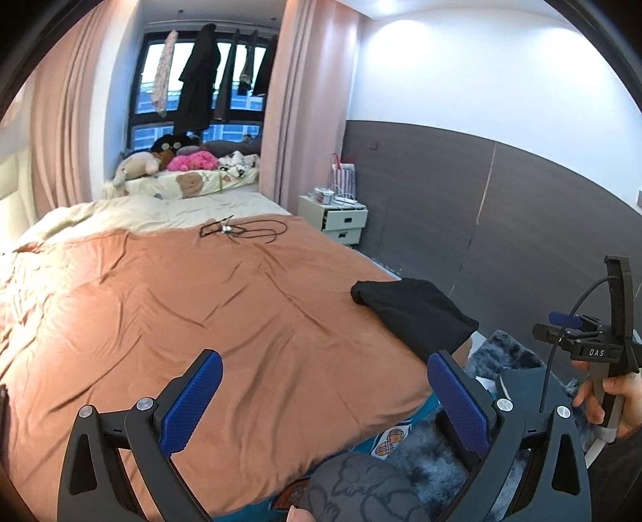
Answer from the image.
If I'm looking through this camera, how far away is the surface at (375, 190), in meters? 1.758m
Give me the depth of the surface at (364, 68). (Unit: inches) 58.9in
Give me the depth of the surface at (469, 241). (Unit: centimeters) 127.9cm
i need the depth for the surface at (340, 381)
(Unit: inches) 17.6in
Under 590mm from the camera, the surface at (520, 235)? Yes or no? No
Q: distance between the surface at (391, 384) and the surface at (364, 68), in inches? 88.2in
